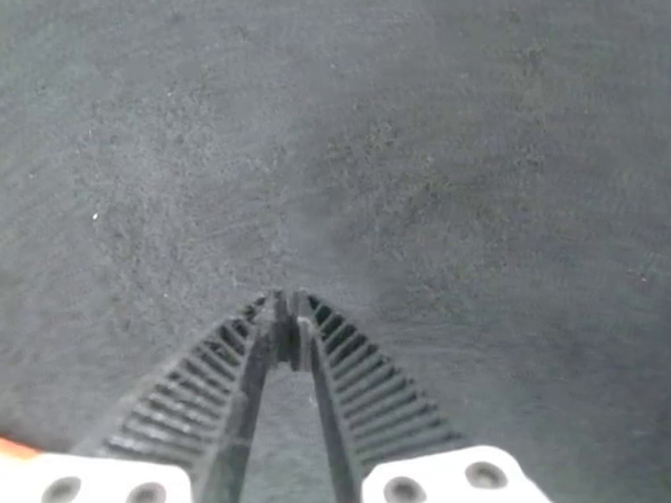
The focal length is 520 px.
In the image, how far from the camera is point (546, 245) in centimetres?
14.6

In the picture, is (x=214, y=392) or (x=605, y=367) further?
(x=605, y=367)

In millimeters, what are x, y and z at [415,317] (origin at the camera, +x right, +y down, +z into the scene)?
(23, 19, 150)

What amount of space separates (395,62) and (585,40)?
51 mm

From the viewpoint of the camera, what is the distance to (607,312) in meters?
0.146

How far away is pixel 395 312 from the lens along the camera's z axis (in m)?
0.151

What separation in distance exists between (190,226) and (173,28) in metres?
0.059

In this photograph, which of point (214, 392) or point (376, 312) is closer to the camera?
point (214, 392)

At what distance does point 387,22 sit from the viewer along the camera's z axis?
0.480ft

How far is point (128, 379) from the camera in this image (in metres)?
0.159

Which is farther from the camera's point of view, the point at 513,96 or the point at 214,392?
the point at 513,96

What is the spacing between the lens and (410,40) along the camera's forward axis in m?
0.146

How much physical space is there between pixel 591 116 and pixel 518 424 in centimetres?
8.8

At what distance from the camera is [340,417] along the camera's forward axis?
87 mm

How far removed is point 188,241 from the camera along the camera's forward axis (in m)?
0.155

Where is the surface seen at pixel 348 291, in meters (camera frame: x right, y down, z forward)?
(0.004, 0.012, 0.151)

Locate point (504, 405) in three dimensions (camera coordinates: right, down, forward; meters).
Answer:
(0.047, 0.043, 0.150)

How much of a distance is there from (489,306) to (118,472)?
10.7cm

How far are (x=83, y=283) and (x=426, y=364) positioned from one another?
0.348 feet

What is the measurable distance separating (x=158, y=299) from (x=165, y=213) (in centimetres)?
2.6

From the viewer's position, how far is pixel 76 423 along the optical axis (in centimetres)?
16.2
